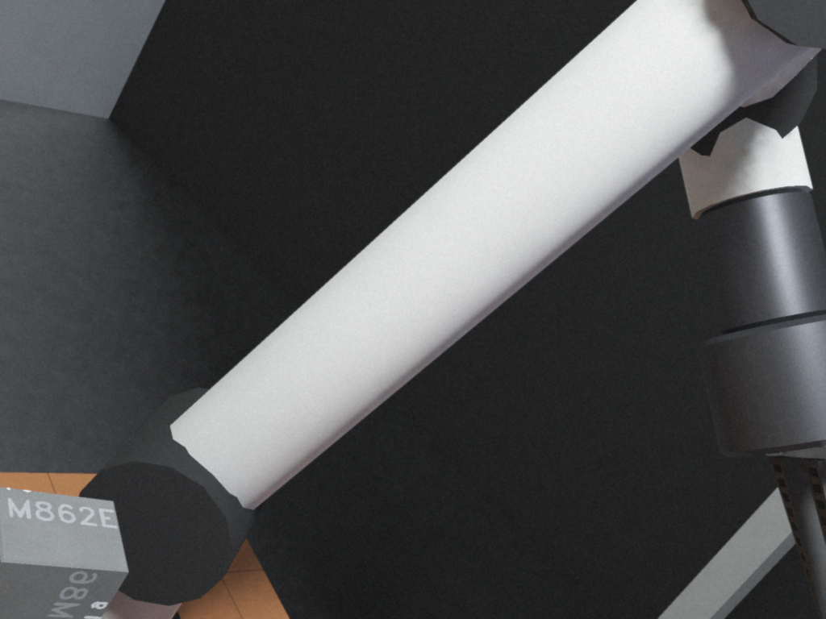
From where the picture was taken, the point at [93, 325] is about 249.4 centimeters away.
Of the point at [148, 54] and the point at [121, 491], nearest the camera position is the point at [121, 491].
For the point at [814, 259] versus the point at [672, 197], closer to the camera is the point at [814, 259].
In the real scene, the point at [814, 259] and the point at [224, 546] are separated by 30.3 centimeters, point to point.
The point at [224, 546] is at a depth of 42.5 centimeters.
